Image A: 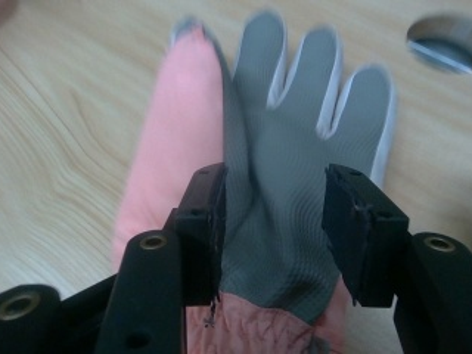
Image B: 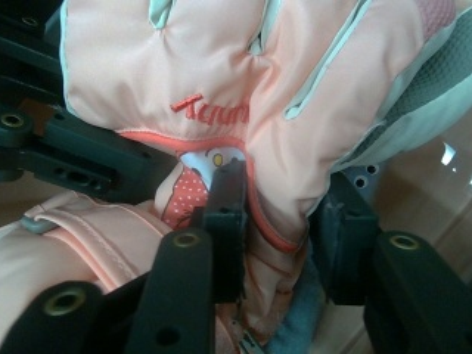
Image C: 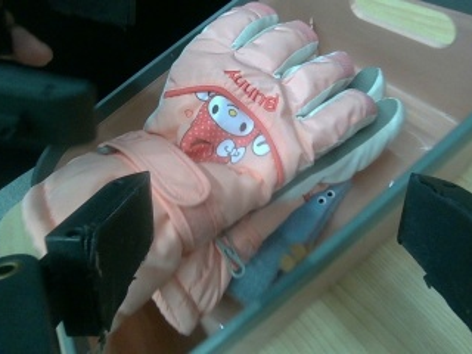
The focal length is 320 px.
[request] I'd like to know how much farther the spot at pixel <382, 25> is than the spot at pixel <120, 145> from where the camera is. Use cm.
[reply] 7.9 centimetres
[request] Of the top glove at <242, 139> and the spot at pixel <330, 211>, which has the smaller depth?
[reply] The top glove at <242, 139>
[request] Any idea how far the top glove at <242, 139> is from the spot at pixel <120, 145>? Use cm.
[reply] 5.7 centimetres
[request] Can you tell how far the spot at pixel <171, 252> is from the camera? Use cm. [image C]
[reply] 13.5 centimetres
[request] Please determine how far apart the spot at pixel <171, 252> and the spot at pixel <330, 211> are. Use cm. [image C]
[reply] 11.4 centimetres
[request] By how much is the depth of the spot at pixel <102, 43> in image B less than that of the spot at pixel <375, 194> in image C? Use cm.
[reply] 12.1 centimetres
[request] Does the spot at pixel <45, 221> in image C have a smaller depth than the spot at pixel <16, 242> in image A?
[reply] Yes
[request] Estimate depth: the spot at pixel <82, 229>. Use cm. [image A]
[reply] 15.5 centimetres
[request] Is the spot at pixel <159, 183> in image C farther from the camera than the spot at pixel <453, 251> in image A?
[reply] Yes
